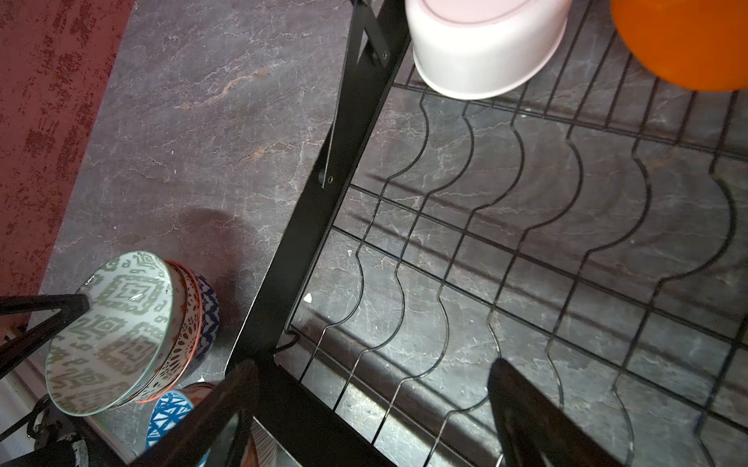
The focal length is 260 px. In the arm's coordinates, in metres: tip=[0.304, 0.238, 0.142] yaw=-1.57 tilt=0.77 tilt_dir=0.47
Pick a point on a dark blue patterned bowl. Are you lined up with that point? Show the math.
Dark blue patterned bowl: pixel (210, 316)
Spot straight below the gripper: (430, 325)
Offset right in the image: about -0.201 m
Offset up in the image: about 0.003 m
Image right, in the arm's axes = (cos(yaw), sin(yaw)) = (cos(-1.57), sin(-1.57)) = (0.001, -1.000)
Image up, in the arm's axes = (-sin(yaw), cos(yaw)) = (1.000, 0.001)
Move = offset right * image right + offset up * image up = -0.201 * (0.001, -1.000) + 0.003 * (1.000, 0.001) = (0.003, 0.201) m
Target = tip + move = (0.304, 0.238) + (0.003, 0.201) = (0.307, 0.439) m
Distance to move = sqrt(0.003^2 + 0.201^2) = 0.201 m
Lined up (within 0.02 m)? 0.201 >= 0.02, so no
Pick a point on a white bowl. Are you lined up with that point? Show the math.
White bowl: pixel (482, 48)
Spot straight below the gripper: (430, 325)
Offset right in the image: about 0.051 m
Offset up in the image: about 0.160 m
Image right, in the arm's axes = (cos(yaw), sin(yaw)) = (cos(-1.57), sin(-1.57)) = (0.001, -1.000)
Image up, in the arm's axes = (-sin(yaw), cos(yaw)) = (1.000, 0.001)
Move = offset right * image right + offset up * image up = 0.051 * (0.001, -1.000) + 0.160 * (1.000, 0.001) = (0.160, -0.051) m
Target = tip + move = (0.304, 0.238) + (0.160, -0.051) = (0.464, 0.187) m
Distance to move = sqrt(0.160^2 + (-0.051)^2) = 0.168 m
Lined up (within 0.02 m)? 0.168 >= 0.02, so no
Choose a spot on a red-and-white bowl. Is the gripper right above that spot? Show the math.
Red-and-white bowl: pixel (184, 336)
Spot straight below the gripper: (430, 325)
Offset right in the image: about -0.197 m
Offset up in the image: about -0.010 m
Image right, in the arm's axes = (cos(yaw), sin(yaw)) = (cos(-1.57), sin(-1.57)) = (0.001, -1.000)
Image up, in the arm's axes = (-sin(yaw), cos(yaw)) = (1.000, 0.001)
Move = offset right * image right + offset up * image up = -0.197 * (0.001, -1.000) + (-0.010) * (1.000, 0.001) = (-0.010, 0.197) m
Target = tip + move = (0.304, 0.238) + (-0.010, 0.197) = (0.294, 0.435) m
Distance to move = sqrt((-0.010)^2 + 0.197^2) = 0.197 m
Lined up (within 0.02 m)? 0.197 >= 0.02, so no
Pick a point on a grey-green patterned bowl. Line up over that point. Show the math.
Grey-green patterned bowl: pixel (117, 328)
Spot straight below the gripper: (430, 325)
Offset right in the image: about -0.283 m
Offset up in the image: about -0.008 m
Image right, in the arm's axes = (cos(yaw), sin(yaw)) = (cos(-1.57), sin(-1.57)) = (0.001, -1.000)
Image up, in the arm's axes = (-sin(yaw), cos(yaw)) = (1.000, 0.001)
Move = offset right * image right + offset up * image up = -0.283 * (0.001, -1.000) + (-0.008) * (1.000, 0.001) = (-0.008, 0.283) m
Target = tip + move = (0.304, 0.238) + (-0.008, 0.283) = (0.296, 0.521) m
Distance to move = sqrt((-0.008)^2 + 0.283^2) = 0.283 m
Lined up before moving (within 0.02 m)? 0.283 >= 0.02, so no
